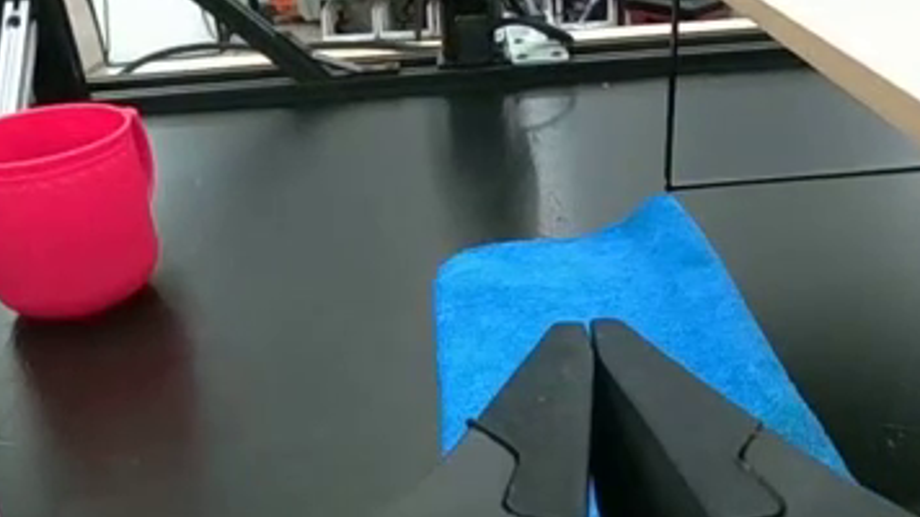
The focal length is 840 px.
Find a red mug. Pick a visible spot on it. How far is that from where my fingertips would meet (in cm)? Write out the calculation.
Where the fingertips would meet: pixel (584, 353), depth ≈ 10.9 cm
Red mug: pixel (52, 164), depth ≈ 38.1 cm
Forward = object depth − fingertip depth = 38.1 − 10.9 = 27.2 cm
Right of the fingertips ≈ -21.7 cm
Down from the fingertips ≈ -4.0 cm
Total distance = √(forward² + right² + down²) = √(27.2² + (-21.7)² + (-4.0)²) = 35.0 cm
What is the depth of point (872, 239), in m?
0.451
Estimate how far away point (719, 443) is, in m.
0.070
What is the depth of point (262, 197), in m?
0.549
